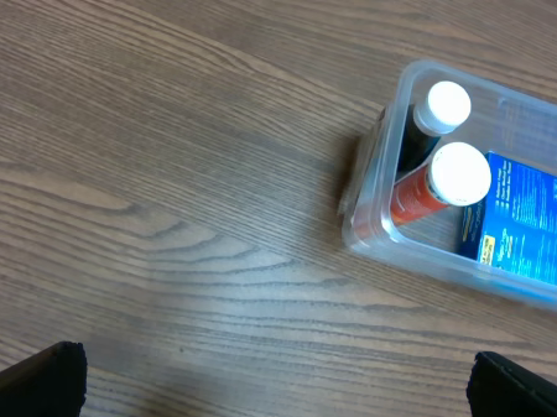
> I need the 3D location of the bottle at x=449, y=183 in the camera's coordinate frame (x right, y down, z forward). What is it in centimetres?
(8.9, -2.1, 20.6)
